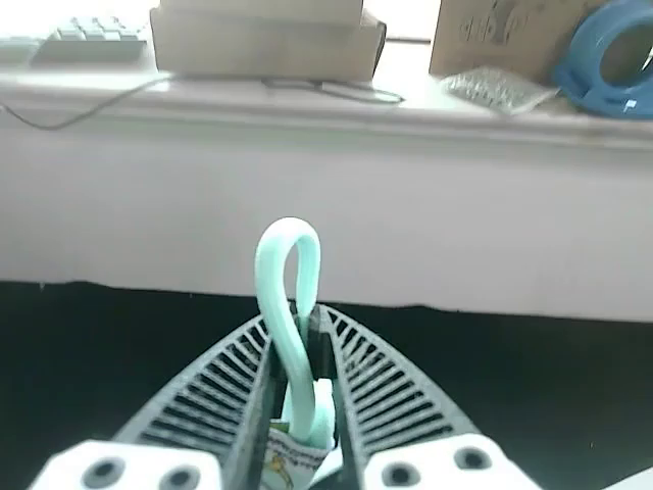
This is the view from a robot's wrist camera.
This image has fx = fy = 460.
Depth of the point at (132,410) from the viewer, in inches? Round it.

That's 19in.

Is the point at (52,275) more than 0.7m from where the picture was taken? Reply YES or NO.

NO.

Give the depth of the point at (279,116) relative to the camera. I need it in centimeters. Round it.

Estimated at 38cm.

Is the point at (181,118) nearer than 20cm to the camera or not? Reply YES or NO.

NO.

